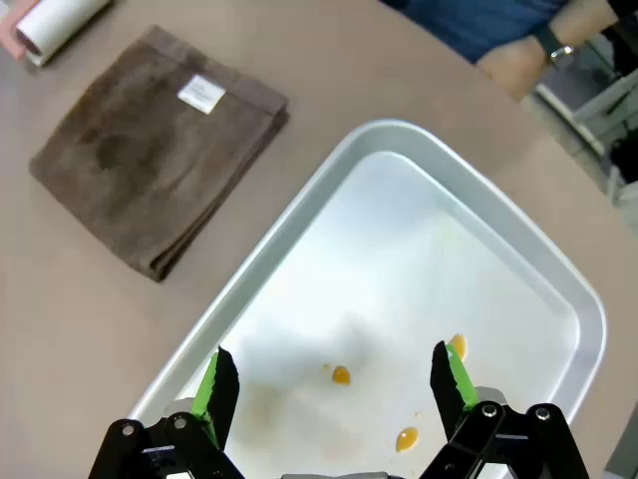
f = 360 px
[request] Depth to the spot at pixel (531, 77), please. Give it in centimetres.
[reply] 35.4 centimetres
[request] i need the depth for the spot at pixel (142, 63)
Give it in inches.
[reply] 9.8 inches
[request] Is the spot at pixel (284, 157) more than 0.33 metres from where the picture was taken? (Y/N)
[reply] N
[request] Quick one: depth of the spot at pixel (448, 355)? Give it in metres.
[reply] 0.118 metres
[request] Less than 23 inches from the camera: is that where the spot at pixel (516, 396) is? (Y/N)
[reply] Y
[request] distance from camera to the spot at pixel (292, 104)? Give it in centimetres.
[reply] 27.5 centimetres
